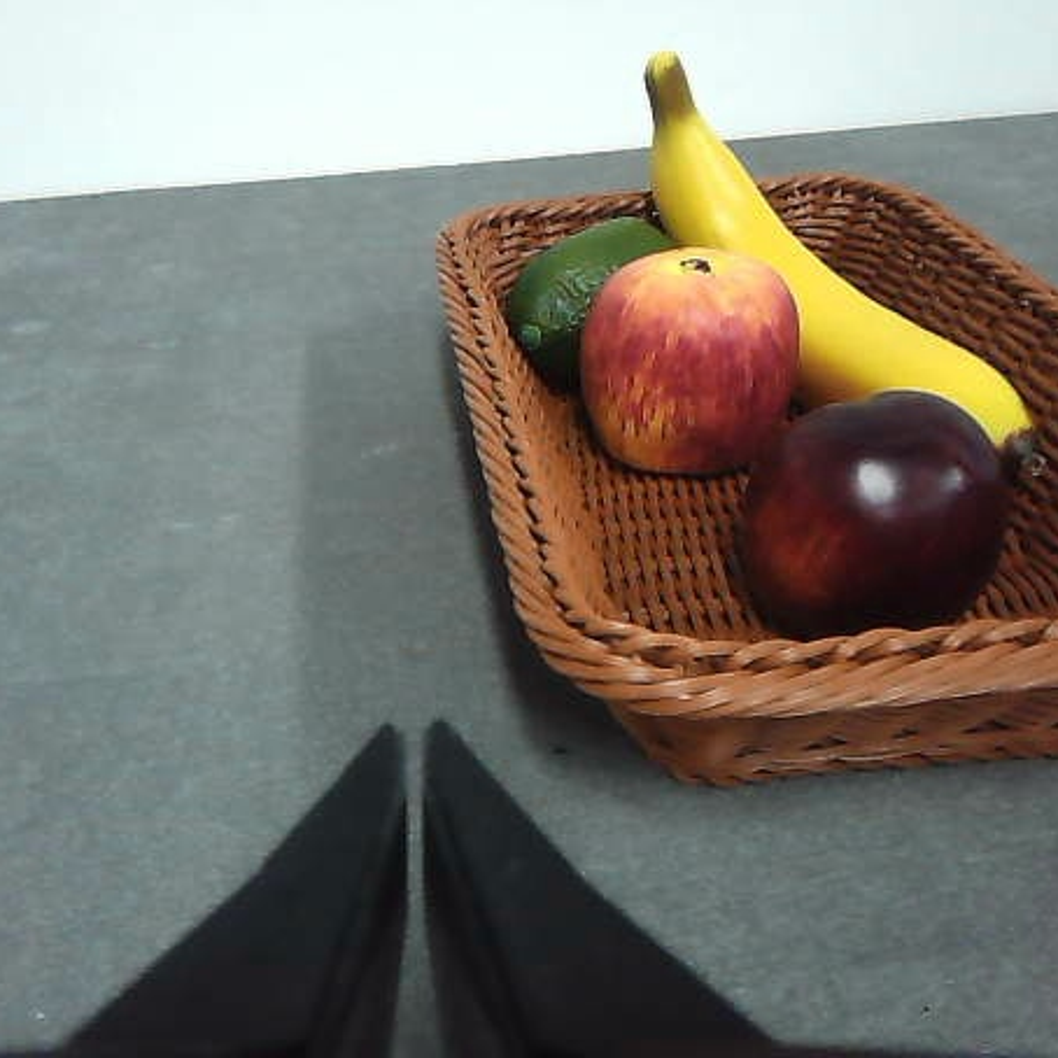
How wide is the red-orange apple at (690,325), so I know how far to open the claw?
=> About 6.6 cm
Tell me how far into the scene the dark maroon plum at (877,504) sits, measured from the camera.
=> About 25.6 cm
